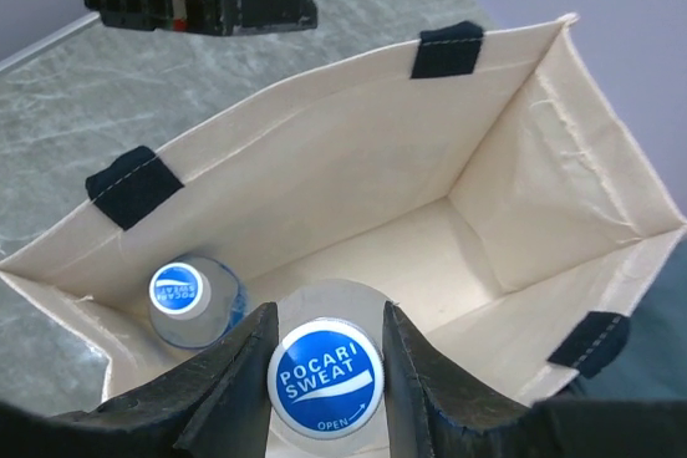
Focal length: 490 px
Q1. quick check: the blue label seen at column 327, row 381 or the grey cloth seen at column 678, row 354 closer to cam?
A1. The blue label

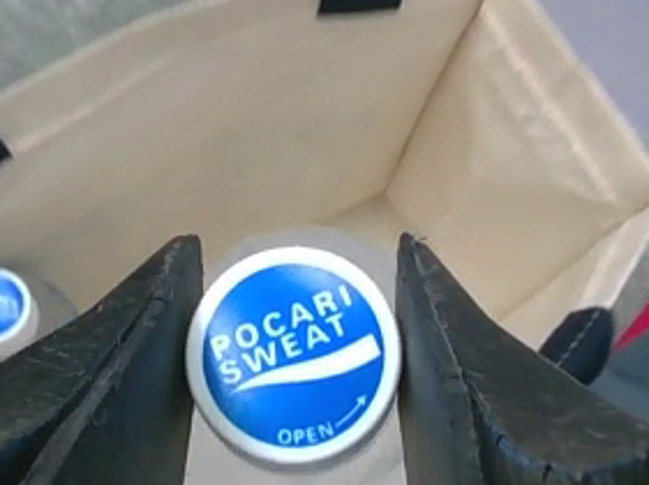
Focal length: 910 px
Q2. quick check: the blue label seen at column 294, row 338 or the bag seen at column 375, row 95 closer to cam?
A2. The blue label

